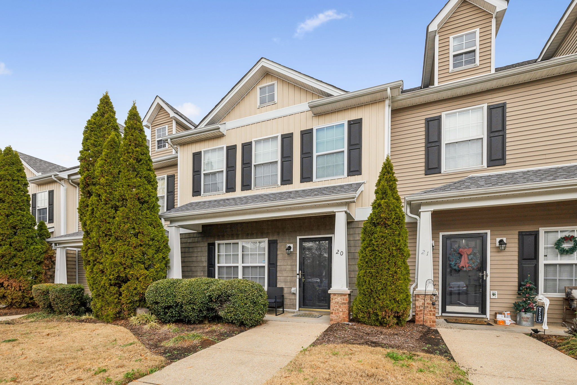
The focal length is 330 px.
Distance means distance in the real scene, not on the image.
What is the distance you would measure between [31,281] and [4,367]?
841cm

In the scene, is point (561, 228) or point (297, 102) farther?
point (297, 102)

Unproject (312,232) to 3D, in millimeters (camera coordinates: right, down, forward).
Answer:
(622, 1045, 8703)

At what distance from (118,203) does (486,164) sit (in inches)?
344

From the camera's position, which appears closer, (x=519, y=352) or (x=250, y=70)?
(x=519, y=352)

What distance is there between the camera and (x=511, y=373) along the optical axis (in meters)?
4.07

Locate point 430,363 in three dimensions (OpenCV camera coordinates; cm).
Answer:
(183, 220, 428)

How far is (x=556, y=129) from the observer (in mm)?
7156

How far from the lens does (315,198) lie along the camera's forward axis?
738cm

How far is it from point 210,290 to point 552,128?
26.6ft

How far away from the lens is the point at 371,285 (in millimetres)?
6590

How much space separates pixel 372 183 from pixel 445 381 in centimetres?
484

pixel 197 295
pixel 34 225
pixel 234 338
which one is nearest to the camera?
pixel 234 338

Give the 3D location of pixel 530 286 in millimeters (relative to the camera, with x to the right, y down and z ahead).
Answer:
(4964, 1923, 6832)

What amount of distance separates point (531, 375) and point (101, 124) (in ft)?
35.8

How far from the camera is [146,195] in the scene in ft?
27.7

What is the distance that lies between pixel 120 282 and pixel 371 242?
19.5 ft

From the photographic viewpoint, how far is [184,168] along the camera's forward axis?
1097cm

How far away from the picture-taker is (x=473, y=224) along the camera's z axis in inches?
299

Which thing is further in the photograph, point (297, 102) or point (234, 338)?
point (297, 102)

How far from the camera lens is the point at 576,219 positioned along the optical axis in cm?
678

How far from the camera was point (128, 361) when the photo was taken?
4.71 metres

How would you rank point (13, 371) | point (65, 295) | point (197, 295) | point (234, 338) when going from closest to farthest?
1. point (13, 371)
2. point (234, 338)
3. point (197, 295)
4. point (65, 295)
